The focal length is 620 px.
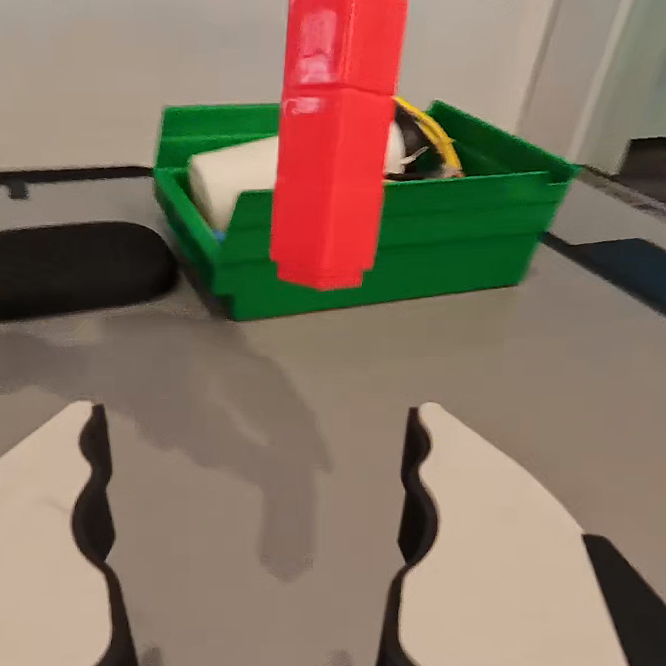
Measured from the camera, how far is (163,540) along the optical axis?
0.942 feet

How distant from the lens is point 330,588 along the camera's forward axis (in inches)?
10.88

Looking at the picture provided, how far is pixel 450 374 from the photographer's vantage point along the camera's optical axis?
0.450 meters

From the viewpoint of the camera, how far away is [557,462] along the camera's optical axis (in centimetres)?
37.9

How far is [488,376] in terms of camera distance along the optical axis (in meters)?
0.453

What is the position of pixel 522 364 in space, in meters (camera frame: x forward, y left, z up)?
(0.470, -0.134, -0.029)

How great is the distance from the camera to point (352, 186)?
15.4cm

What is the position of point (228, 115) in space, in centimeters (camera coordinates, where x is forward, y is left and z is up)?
(59.7, 9.9, 18.9)

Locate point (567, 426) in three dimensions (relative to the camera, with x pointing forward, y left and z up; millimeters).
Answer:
(413, -148, -66)

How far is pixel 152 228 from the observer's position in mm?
605

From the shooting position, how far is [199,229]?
48.2 centimetres

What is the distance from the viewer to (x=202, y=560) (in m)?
0.280
